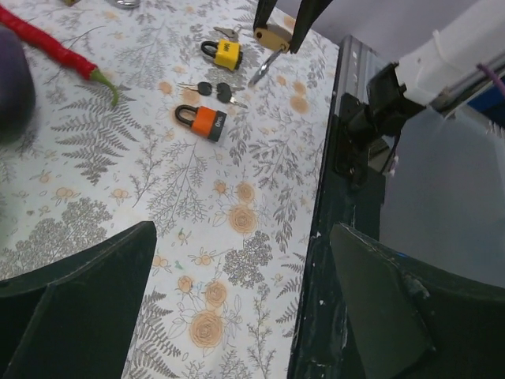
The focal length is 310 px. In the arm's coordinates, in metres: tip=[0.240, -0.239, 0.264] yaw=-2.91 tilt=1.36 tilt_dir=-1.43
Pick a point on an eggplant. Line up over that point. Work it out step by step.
Eggplant: at (16, 80)
Spot straight below the gripper: (162, 296)
Gap right in the picture ~ -0.184 m
Gap up in the picture ~ 0.193 m
Picture right, in the arm's axes = (cos(yaw), sin(yaw)) = (cos(-2.91), sin(-2.91)) = (-0.973, -0.230)
Picture up, in the arm's axes = (-sin(yaw), cos(yaw)) = (0.230, -0.973)
Move = gap right * picture right + gap up * picture up = -0.184 * (-0.973, -0.230) + 0.193 * (0.230, -0.973) = (0.223, -0.145) m
New position = tip + move = (0.240, -0.239) + (0.223, -0.145) = (0.463, -0.384) m
Distance to move = sqrt(0.223**2 + (-0.145)**2) = 0.266 m
Lined up already (within 0.02 m)? 0.266 >= 0.02, so no
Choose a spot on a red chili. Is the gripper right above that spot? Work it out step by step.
Red chili: at (27, 31)
Spot straight below the gripper: (162, 296)
Gap right in the picture ~ -0.213 m
Gap up in the picture ~ 0.307 m
Picture right, in the arm's axes = (cos(yaw), sin(yaw)) = (cos(-2.91), sin(-2.91)) = (-0.973, -0.230)
Picture up, in the arm's axes = (-sin(yaw), cos(yaw)) = (0.230, -0.973)
Move = gap right * picture right + gap up * picture up = -0.213 * (-0.973, -0.230) + 0.307 * (0.230, -0.973) = (0.278, -0.250) m
New position = tip + move = (0.240, -0.239) + (0.278, -0.250) = (0.518, -0.489) m
Distance to move = sqrt(0.278**2 + (-0.250)**2) = 0.374 m
Lined up (within 0.02 m)? 0.374 >= 0.02, so no
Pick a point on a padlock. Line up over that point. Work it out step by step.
Padlock: at (207, 124)
Spot straight below the gripper: (162, 296)
Gap right in the picture ~ 0.031 m
Gap up in the picture ~ 0.233 m
Picture right, in the arm's axes = (cos(yaw), sin(yaw)) = (cos(-2.91), sin(-2.91)) = (-0.973, -0.230)
Picture up, in the arm's axes = (-sin(yaw), cos(yaw)) = (0.230, -0.973)
Move = gap right * picture right + gap up * picture up = 0.031 * (-0.973, -0.230) + 0.233 * (0.230, -0.973) = (0.023, -0.234) m
New position = tip + move = (0.240, -0.239) + (0.023, -0.234) = (0.263, -0.473) m
Distance to move = sqrt(0.023**2 + (-0.234)**2) = 0.235 m
Lined up already (within 0.02 m)? 0.235 >= 0.02, so no
